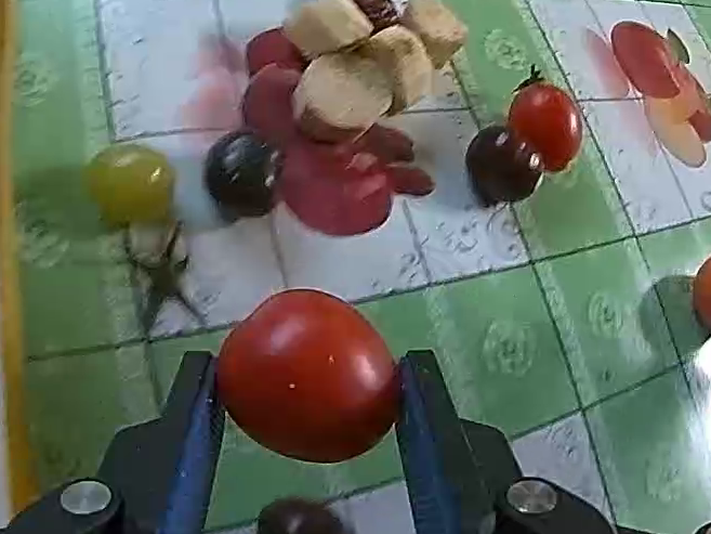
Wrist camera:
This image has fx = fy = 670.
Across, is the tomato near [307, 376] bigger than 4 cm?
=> no
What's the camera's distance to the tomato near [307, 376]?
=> Somewhere near 10.5 cm.
